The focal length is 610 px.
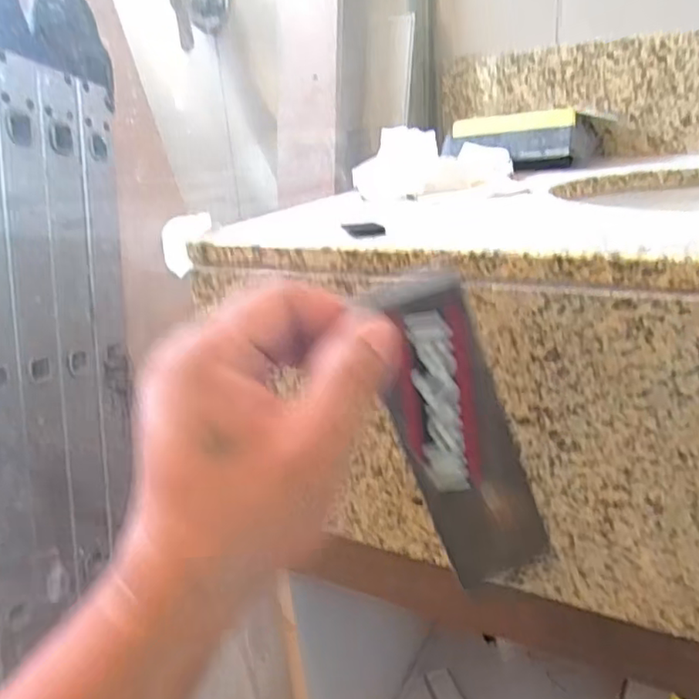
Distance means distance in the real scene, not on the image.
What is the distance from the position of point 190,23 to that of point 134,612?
110.4 cm

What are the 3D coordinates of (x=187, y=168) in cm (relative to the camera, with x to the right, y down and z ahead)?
(-30.7, -34.2, 115.3)

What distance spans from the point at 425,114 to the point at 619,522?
0.74 meters

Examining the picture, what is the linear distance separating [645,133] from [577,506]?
63.7 cm

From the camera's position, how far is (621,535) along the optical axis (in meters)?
0.40

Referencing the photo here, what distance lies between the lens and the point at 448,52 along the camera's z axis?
95.5 centimetres

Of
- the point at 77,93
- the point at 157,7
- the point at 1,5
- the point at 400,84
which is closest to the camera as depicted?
the point at 1,5

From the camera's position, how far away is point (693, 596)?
388 millimetres

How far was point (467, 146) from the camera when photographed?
789 mm

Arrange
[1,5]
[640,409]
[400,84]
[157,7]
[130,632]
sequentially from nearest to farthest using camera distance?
1. [130,632]
2. [640,409]
3. [1,5]
4. [400,84]
5. [157,7]

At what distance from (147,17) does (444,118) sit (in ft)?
1.73

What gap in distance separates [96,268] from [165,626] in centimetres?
72.7

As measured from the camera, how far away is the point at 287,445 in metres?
0.19

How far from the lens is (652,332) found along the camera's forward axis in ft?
1.14

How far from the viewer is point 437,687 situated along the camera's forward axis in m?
0.93

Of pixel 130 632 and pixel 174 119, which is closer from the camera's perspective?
pixel 130 632

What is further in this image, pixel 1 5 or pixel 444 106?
pixel 444 106

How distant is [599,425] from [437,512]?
18.3 centimetres

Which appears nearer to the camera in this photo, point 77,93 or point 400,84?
point 77,93

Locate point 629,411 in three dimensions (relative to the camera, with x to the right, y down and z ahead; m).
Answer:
(0.169, 0.037, 0.368)

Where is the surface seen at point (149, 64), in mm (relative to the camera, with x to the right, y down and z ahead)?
(-345, -492, 1052)

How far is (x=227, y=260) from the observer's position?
0.48 meters

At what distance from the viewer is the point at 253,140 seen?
1.17 m
